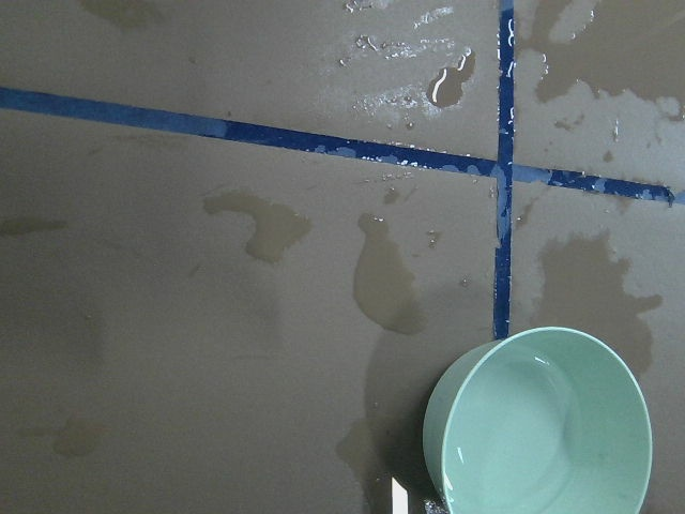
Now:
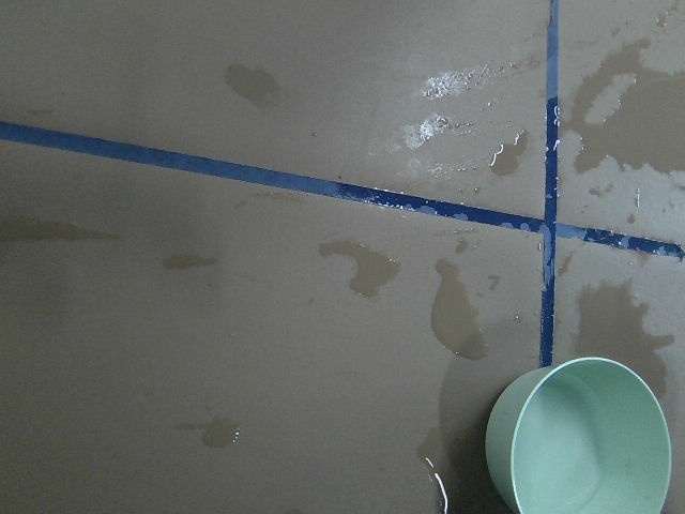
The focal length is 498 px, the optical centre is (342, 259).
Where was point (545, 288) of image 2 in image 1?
[499, 244]
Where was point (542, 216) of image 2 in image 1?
[494, 157]
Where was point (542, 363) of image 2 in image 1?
[495, 335]
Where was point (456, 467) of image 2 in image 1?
[388, 466]
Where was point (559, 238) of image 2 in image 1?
[516, 182]
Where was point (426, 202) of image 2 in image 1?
[344, 143]
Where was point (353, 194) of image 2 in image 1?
[247, 134]
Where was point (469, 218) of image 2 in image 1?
[400, 162]
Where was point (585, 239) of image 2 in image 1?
[550, 183]
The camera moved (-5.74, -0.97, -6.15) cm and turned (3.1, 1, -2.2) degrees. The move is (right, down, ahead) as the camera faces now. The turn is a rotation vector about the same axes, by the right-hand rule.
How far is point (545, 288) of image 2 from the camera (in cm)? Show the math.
Match in image 1: (499, 244)
Lens distortion: small
Corrected for the turn = (499, 244) rotated by (-3.1, -1, 2.2) degrees = (489, 277)
Disparity in x = 489 - 545 = -56 px
Pixels from centre = 489 - 342 = 147 px
Depth = (focal length * move right - pixels from centre * move ahead) / disparity = (498 * (-5.74) - 147 * (-6.15)) / (-56) = (-2858.52 - (-904.05)) / (-56) = -1954.47 / (-56) = 34.9 cm
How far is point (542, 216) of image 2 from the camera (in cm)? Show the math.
Match in image 1: (494, 157)
Lens distortion: small
Corrected for the turn = (494, 157) rotated by (-3.1, -1, 2.2) degrees = (486, 191)
Disparity in x = 486 - 542 = -56 px
Pixels from centre = 486 - 342 = 144 px
Depth = (focal length * move right - pixels from centre * move ahead) / disparity = (498 * (-5.74) - 144 * (-6.15)) / (-56) = (-2858.52 - (-885.6)) / (-56) = -1972.92 / (-56) = 35.2 cm
